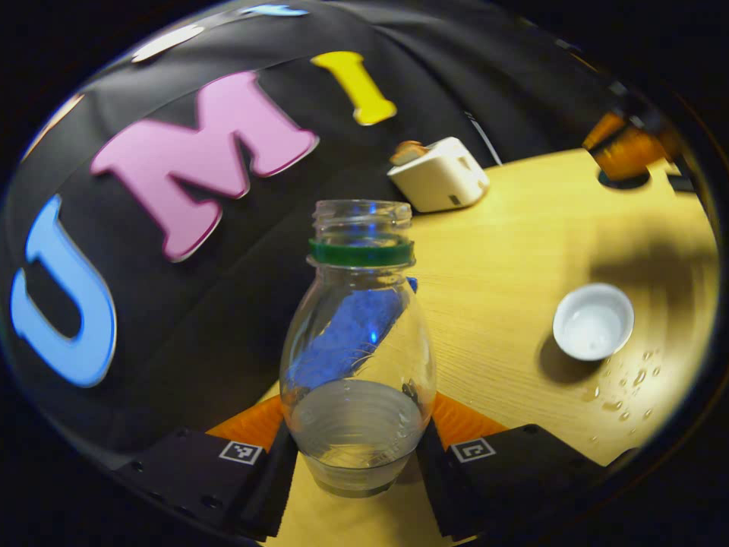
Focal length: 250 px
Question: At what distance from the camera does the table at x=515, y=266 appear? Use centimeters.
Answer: 28.1 centimeters

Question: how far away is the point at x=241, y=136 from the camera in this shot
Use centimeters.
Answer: 30.0 centimeters

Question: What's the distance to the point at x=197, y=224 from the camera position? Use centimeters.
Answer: 29.0 centimeters

